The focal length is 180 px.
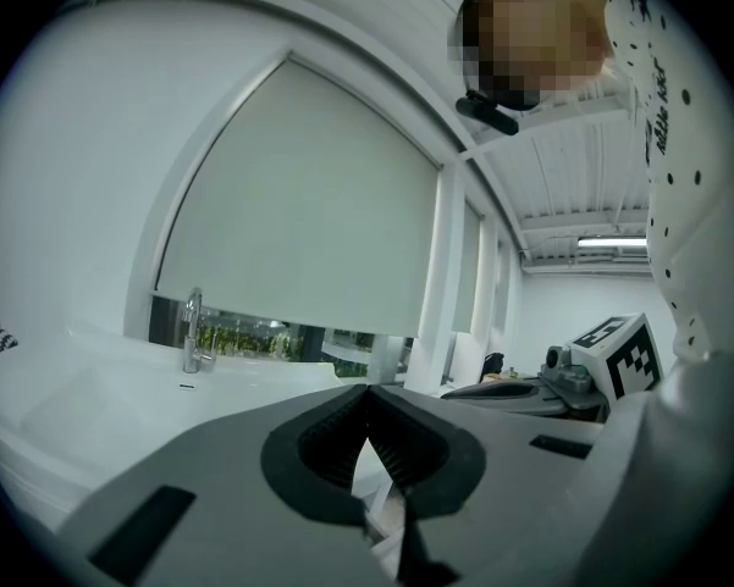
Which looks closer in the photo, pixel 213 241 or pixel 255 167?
pixel 213 241

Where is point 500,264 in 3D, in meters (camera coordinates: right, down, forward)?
(2.058, -0.455, 2.513)

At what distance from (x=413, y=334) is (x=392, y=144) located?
139.9cm

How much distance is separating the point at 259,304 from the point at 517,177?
273.3 centimetres

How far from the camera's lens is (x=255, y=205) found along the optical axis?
2.183ft

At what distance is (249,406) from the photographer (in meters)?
0.420

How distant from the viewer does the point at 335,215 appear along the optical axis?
0.894 m

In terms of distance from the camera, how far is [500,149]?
135.2cm

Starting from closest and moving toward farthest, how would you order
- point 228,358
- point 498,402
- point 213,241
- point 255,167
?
point 498,402, point 228,358, point 213,241, point 255,167

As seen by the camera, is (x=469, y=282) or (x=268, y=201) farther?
(x=469, y=282)

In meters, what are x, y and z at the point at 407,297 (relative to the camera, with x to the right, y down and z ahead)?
(0.275, 0.025, 1.247)

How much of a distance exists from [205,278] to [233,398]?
45.7 centimetres

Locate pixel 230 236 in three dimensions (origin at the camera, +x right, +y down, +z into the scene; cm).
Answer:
(-54.0, -23.0, 61.6)

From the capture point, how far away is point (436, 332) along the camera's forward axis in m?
1.259

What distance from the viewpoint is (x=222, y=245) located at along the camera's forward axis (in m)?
0.602

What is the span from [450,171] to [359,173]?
0.999 meters

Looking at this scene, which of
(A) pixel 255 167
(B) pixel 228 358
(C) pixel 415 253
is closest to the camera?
(B) pixel 228 358

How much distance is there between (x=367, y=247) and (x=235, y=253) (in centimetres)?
65.9

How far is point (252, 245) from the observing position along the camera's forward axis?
67.2 centimetres

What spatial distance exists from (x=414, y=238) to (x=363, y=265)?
0.503 meters

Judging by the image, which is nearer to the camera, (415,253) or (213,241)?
(213,241)

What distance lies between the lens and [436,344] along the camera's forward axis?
1.246 m

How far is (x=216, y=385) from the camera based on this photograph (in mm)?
406
